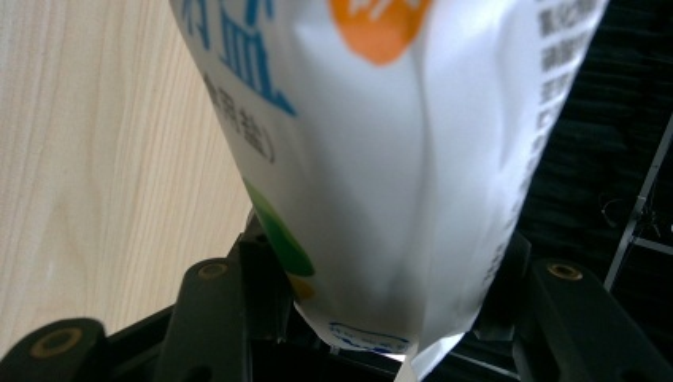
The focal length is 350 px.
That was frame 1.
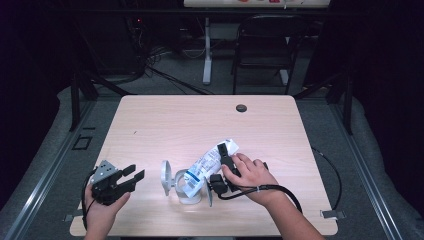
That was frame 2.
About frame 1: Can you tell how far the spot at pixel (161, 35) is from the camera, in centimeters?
20.4 centimeters
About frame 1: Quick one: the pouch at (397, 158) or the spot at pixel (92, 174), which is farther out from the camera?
the spot at pixel (92, 174)
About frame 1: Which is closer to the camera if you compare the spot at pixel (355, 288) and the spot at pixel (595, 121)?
the spot at pixel (355, 288)
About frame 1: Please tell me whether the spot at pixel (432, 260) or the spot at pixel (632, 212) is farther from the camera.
the spot at pixel (632, 212)
